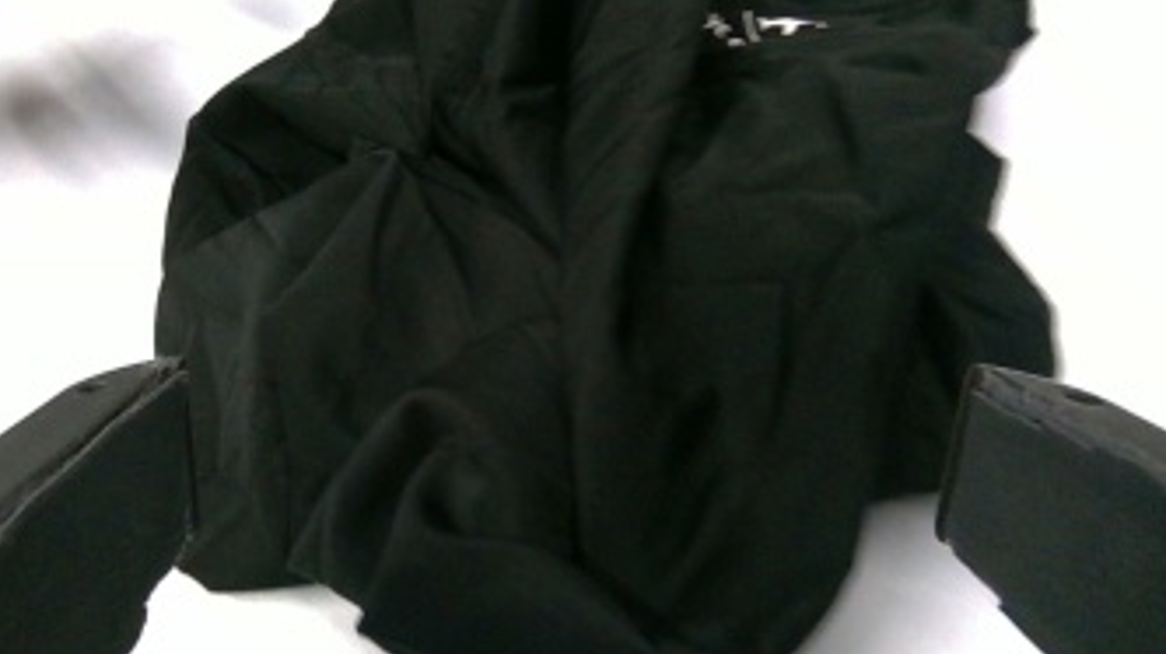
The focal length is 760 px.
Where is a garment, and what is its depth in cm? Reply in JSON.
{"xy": [590, 340], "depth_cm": 13.2}
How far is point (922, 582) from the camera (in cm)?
13.6
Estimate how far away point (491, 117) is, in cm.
16.1
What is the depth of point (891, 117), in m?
0.134
